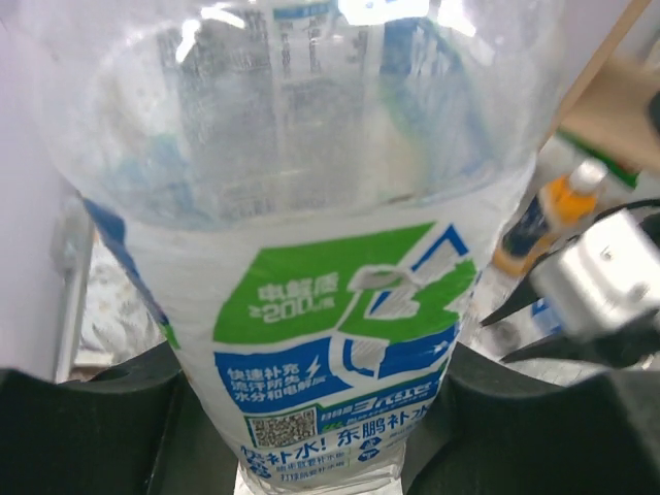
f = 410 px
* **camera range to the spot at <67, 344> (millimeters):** 549
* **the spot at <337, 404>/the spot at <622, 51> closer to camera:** spot at <337, 404>
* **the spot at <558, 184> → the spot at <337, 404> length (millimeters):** 522
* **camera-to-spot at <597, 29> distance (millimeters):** 450
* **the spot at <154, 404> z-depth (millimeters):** 62
